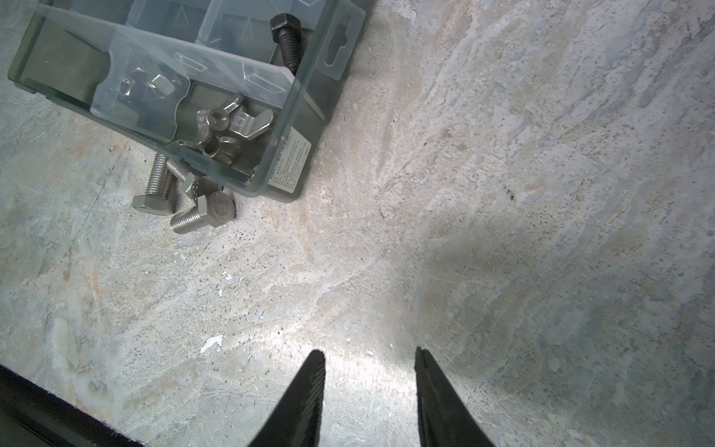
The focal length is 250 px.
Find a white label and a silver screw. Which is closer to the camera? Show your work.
White label: pixel (294, 154), depth ≈ 15.9 cm
Silver screw: pixel (214, 210), depth ≈ 18.2 cm
Depths: 15.9 < 18.2
Closer to the camera: white label
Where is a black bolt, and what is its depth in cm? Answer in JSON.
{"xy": [284, 24], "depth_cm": 18.2}
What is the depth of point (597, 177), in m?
0.14
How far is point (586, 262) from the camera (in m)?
0.14
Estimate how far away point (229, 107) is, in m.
0.20
